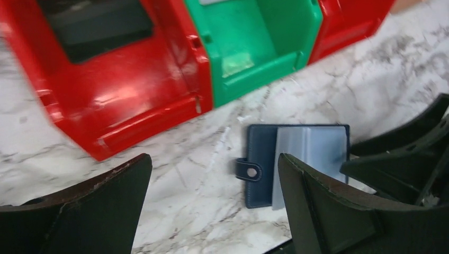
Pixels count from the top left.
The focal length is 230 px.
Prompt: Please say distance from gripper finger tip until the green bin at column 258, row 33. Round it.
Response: 8 inches.

